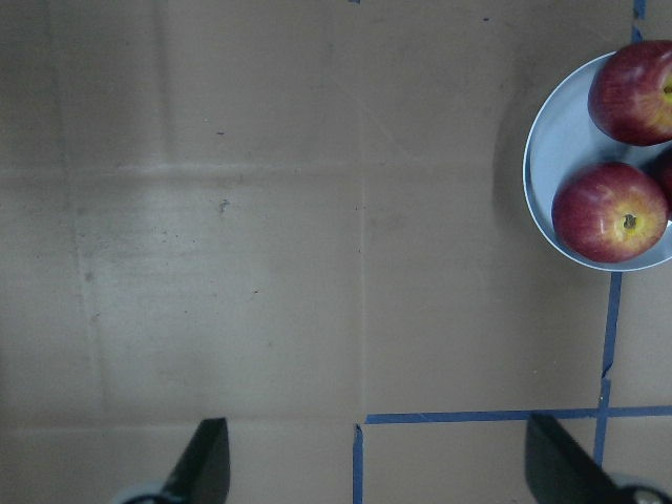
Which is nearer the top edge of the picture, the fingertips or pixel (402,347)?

Pixel (402,347)

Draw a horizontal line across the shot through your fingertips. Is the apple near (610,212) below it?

No

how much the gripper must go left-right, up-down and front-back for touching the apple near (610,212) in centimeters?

Right: 19.0 cm, up: 6.7 cm, forward: 21.4 cm

